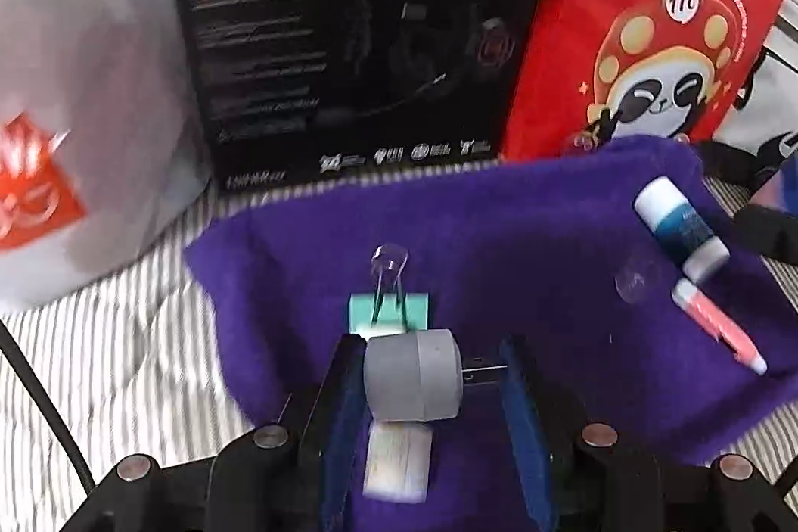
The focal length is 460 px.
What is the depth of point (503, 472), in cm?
20.4
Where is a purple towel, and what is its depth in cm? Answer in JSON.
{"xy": [513, 248], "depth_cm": 29.3}
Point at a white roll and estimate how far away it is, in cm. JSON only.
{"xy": [412, 371], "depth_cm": 10.4}
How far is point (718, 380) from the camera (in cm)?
24.4
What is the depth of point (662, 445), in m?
0.216
